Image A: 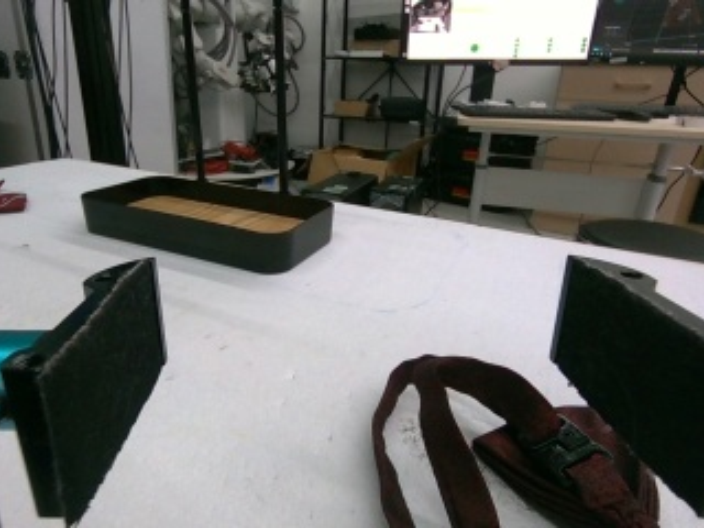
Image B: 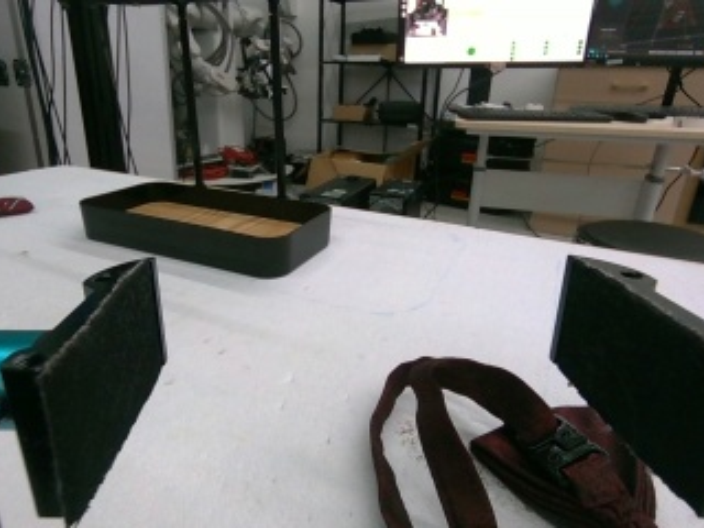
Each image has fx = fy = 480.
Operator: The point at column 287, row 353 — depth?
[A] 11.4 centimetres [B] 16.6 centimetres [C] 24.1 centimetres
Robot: C
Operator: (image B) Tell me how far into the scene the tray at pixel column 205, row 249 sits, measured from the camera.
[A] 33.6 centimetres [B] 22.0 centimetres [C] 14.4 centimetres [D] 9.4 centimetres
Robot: A
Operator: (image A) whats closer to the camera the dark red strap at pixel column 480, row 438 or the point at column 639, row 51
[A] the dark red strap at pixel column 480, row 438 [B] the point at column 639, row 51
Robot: A
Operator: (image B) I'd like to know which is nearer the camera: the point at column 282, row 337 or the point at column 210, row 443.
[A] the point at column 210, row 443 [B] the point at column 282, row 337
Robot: A
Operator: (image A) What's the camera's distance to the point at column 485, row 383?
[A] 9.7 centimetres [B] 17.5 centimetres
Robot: B
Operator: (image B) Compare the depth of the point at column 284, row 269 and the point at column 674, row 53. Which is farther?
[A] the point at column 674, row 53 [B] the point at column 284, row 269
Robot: A
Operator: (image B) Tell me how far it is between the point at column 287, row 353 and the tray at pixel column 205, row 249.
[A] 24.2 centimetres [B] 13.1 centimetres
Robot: B
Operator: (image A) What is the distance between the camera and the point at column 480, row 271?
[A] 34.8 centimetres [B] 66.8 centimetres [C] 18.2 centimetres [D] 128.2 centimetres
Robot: A
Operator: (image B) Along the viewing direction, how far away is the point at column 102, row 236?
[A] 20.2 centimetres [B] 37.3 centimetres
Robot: B
